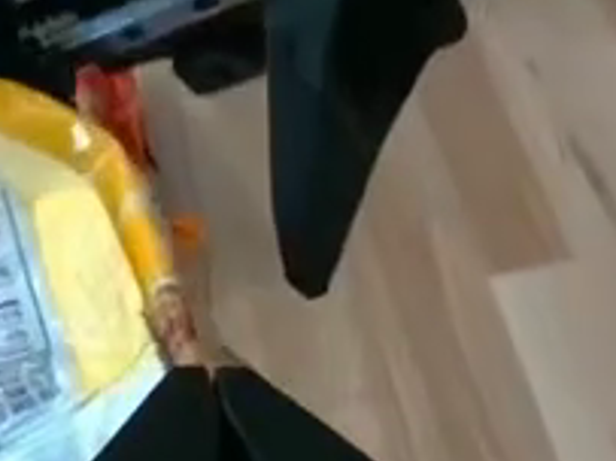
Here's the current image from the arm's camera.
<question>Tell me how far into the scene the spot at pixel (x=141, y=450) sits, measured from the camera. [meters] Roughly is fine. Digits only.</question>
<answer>0.08</answer>
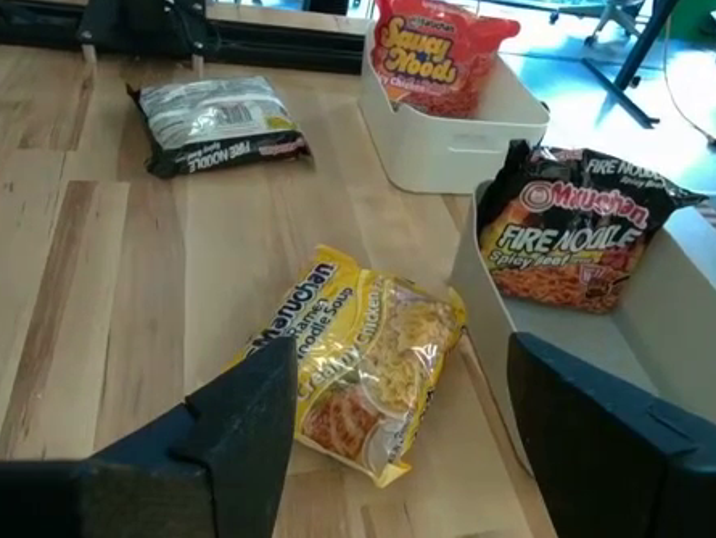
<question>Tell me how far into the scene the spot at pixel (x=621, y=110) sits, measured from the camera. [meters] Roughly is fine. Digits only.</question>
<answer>2.90</answer>
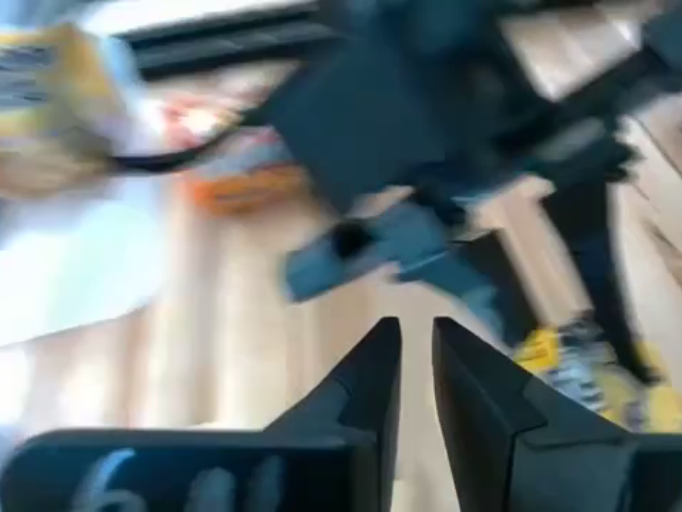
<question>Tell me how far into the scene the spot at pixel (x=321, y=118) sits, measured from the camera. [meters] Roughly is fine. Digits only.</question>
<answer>0.11</answer>
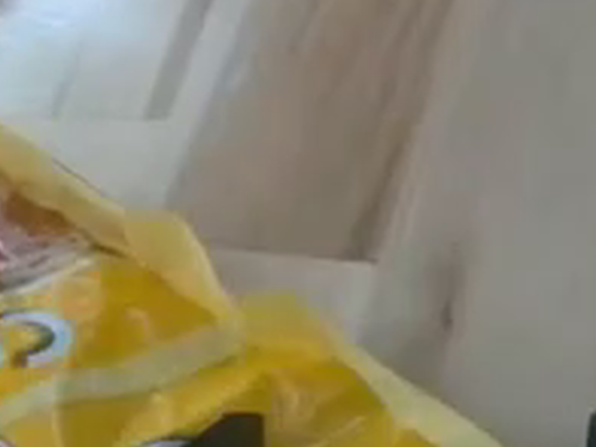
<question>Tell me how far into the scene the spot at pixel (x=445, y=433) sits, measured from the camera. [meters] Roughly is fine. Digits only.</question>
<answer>0.09</answer>
